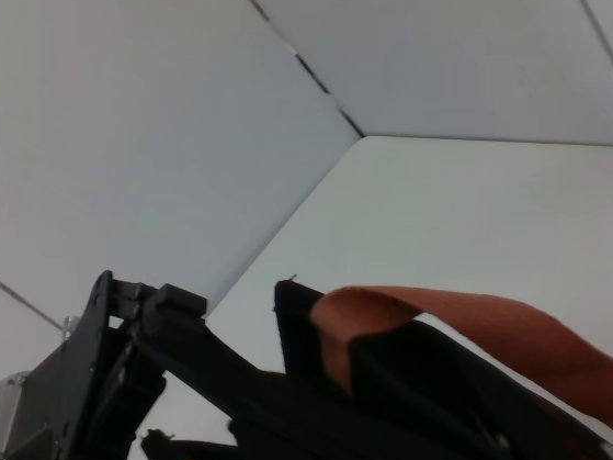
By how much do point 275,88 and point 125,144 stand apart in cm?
18.8

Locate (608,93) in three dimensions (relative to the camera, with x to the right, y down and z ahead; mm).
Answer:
(215, -97, 478)

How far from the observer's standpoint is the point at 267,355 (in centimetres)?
64.2

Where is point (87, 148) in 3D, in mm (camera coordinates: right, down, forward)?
(-226, -84, 686)

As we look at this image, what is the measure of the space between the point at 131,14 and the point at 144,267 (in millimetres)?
268

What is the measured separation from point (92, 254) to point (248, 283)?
17.3 centimetres

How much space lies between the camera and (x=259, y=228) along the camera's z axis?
2.632ft

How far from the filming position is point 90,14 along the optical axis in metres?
0.665

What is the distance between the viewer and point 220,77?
74.5 centimetres

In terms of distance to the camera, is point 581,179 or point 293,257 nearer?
point 581,179

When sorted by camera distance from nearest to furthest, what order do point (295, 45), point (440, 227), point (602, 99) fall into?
point (602, 99) < point (440, 227) < point (295, 45)

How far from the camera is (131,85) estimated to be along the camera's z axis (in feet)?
2.287

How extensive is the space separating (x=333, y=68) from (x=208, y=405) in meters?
0.383

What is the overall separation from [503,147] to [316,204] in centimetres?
24.6

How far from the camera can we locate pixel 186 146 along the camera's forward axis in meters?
0.740

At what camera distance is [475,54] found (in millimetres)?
543

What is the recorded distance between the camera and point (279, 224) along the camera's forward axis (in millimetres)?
812

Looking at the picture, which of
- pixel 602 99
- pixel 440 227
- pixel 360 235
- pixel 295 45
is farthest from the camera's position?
pixel 295 45

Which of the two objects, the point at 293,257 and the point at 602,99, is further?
the point at 293,257

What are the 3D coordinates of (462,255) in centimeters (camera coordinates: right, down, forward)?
(12.7, 2.1, 54.3)

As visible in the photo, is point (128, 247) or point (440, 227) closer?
point (440, 227)

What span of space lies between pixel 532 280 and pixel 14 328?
1.651 feet

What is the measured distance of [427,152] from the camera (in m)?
0.690
